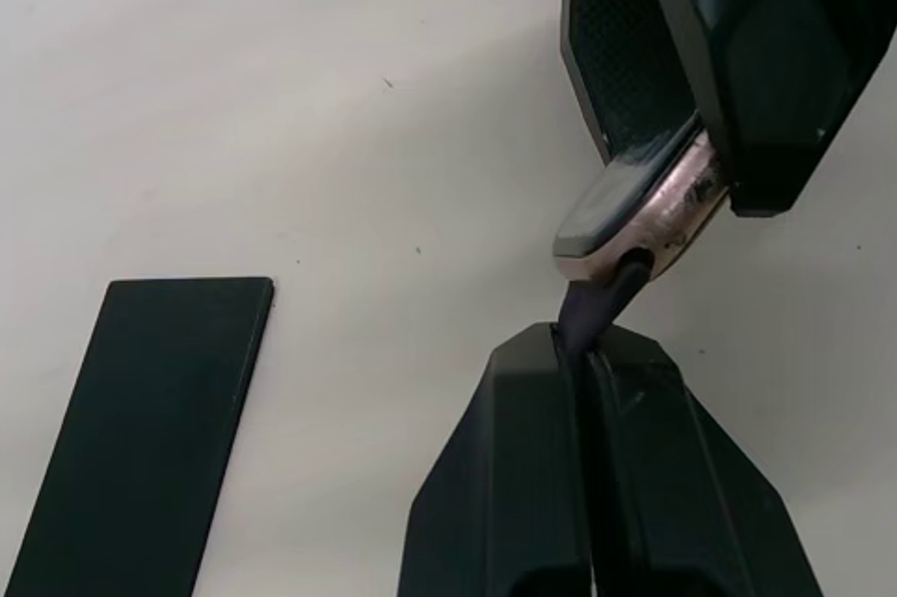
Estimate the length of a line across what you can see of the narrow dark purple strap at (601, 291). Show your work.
True span ≈ 1.4 cm
Opposite edges: (561, 340), (636, 251)
Span in pixels = √((636 - 561)² + (340 - 251)²) = 116 px
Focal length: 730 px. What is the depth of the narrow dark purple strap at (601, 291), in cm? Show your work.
Distance = focal length · true span / span in pixels = 730 · 1.4 / 116 = 8.8 cm
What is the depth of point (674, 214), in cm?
8.2
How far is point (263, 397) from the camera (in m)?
0.189
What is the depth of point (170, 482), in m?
0.187
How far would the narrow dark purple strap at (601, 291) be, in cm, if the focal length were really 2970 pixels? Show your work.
Distance = focal length · true span / span in pixels = 2970 · 1.4 / 116 = 35.8 cm
